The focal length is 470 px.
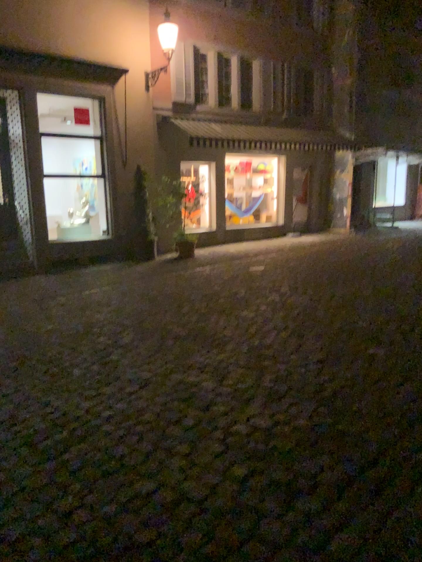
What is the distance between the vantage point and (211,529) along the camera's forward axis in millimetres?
2123

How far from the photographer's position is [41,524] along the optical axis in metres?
2.21

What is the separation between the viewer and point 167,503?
2.33 meters

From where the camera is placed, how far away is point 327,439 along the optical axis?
9.23 ft

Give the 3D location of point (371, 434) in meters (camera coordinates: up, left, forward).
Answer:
(-0.96, -0.96, 2.78)

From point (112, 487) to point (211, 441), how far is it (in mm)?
674

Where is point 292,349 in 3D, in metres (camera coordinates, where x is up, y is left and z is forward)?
(-0.71, -0.79, 4.48)

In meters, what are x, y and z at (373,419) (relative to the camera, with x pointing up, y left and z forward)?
(-0.93, -1.05, 2.99)

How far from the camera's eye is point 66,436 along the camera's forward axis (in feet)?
10.1

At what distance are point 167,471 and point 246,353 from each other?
1.99 meters

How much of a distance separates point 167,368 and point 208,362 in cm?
39

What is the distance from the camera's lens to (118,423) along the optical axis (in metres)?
3.21

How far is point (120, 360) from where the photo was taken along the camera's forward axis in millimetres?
4480

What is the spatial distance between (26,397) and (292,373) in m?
2.18

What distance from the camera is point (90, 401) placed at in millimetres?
3604

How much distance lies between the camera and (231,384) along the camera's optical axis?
12.3ft
